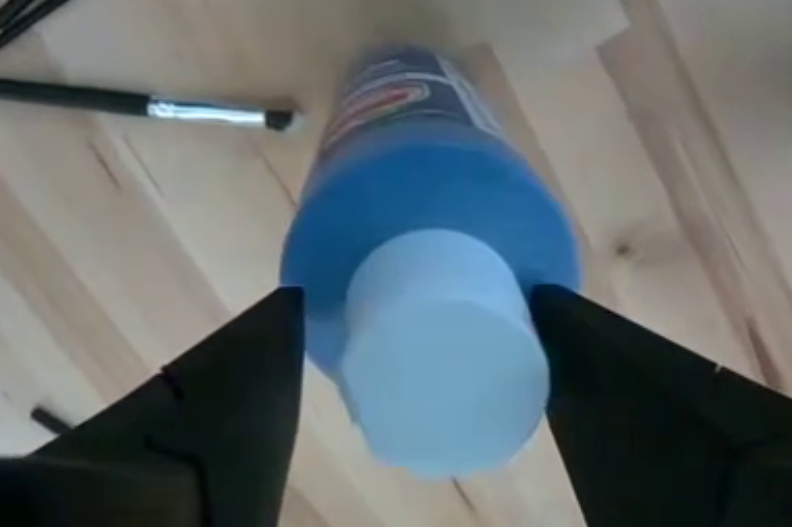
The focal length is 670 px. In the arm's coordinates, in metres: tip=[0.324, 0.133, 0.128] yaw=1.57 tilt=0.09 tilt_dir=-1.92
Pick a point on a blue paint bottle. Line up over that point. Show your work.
Blue paint bottle: pixel (423, 252)
Spot straight below the gripper: (434, 319)
Offset right in the image ≈ -0.002 m
Offset up in the image ≈ 0.016 m
Image right, in the arm's axes = (cos(yaw), sin(yaw)) = (cos(1.57), sin(1.57)) = (0.001, 1.000)
Image up, in the arm's axes = (-sin(yaw), cos(yaw)) = (-1.000, 0.001)
Move = offset right * image right + offset up * image up = -0.002 * (0.001, 1.000) + 0.016 * (-1.000, 0.001) = (-0.016, -0.002) m
New position = tip + move = (0.324, 0.133) + (-0.016, -0.002) = (0.308, 0.131) m
Distance to move = sqrt((-0.016)^2 + (-0.002)^2) = 0.016 m
Lined up before the move (within 0.02 m)? 0.016 < 0.02, so yes
